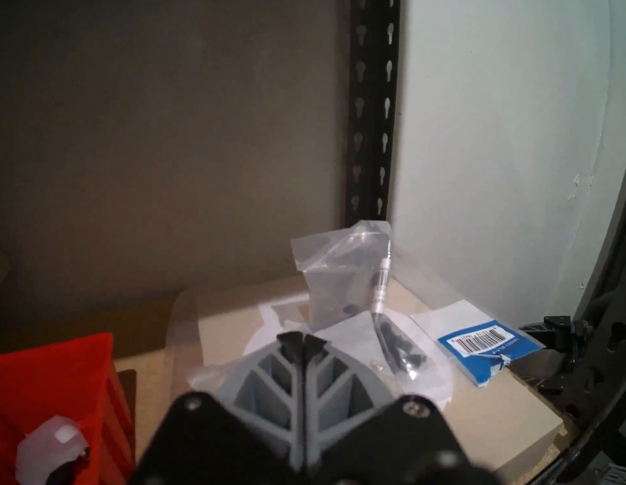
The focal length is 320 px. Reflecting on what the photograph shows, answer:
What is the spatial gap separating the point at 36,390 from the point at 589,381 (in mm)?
367

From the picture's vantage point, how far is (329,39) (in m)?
0.322

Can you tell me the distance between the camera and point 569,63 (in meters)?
0.488

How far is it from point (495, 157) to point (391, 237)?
1.394ft

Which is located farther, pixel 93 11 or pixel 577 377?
pixel 93 11

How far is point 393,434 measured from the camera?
6.6cm

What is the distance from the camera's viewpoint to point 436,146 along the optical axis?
0.436 meters

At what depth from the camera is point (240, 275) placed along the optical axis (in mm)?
390

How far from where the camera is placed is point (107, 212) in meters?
0.299

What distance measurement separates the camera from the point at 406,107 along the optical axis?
395 mm

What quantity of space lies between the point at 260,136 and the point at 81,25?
0.196 m

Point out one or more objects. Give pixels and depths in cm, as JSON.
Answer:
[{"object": "red case", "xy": [28, 385], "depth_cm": 15.7}]

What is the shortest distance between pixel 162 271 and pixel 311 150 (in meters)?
0.222

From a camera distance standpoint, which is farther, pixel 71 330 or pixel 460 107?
pixel 460 107

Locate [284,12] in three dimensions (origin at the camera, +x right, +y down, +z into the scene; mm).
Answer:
(-27, -229, 293)

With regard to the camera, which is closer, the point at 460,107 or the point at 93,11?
the point at 93,11

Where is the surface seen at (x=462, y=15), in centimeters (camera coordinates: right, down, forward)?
(19.7, -29.9, 37.3)

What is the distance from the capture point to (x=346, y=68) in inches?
13.44
